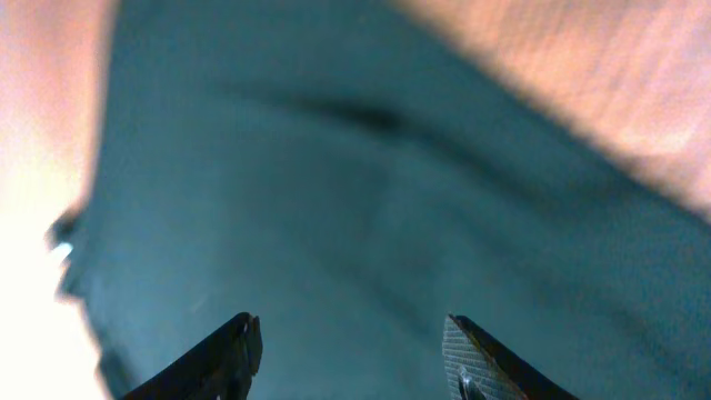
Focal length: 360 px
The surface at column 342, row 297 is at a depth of 0.219 m.
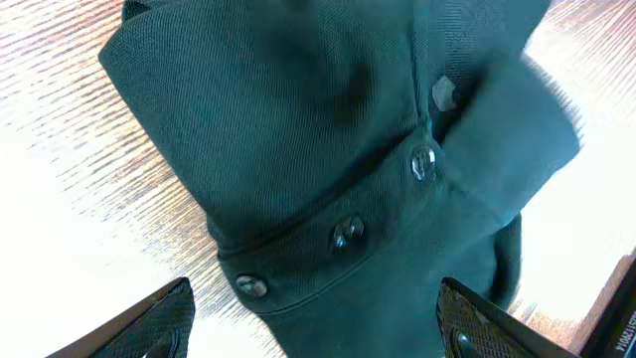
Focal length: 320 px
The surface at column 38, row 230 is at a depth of 0.124 m.
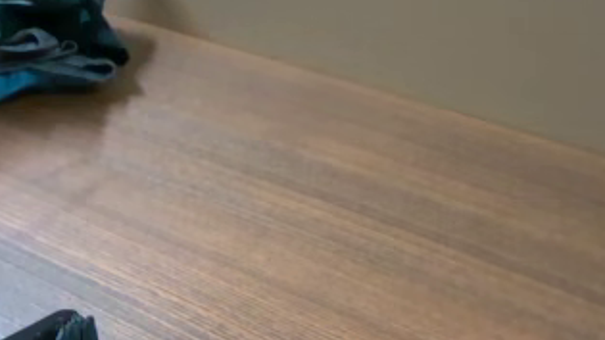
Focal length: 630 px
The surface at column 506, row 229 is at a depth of 0.454 m.
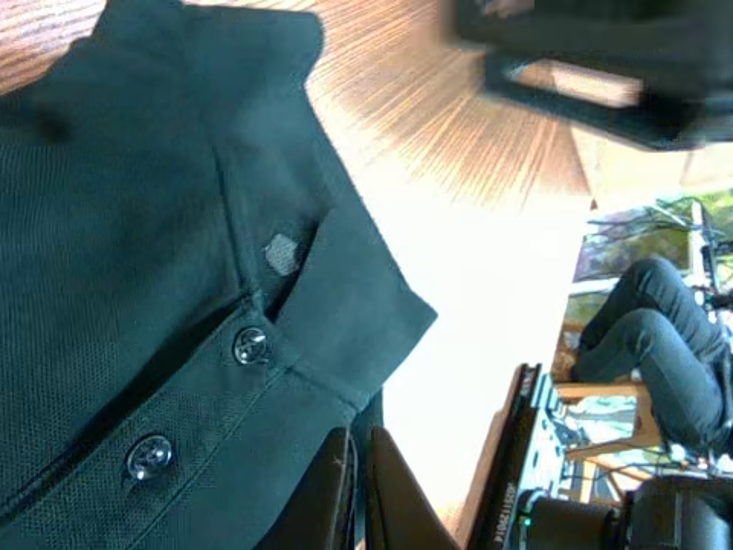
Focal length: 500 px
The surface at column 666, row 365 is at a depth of 1.348 m.
